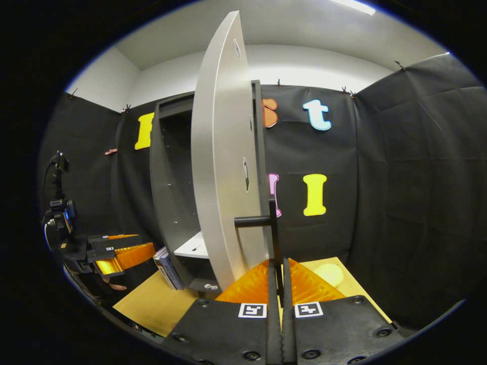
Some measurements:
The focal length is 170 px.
[INFO] nearest to cam (the surface at <146, 218>|the pale round disc at pixel <329, 274>): The pale round disc at pixel <329, 274>.
[INFO] nearest to cam (the surface at <406, 218>|the surface at <294, 110>): The surface at <406, 218>.
[INFO] nearest to cam (the surface at <187, 238>|the surface at <153, 130>): The surface at <153, 130>.
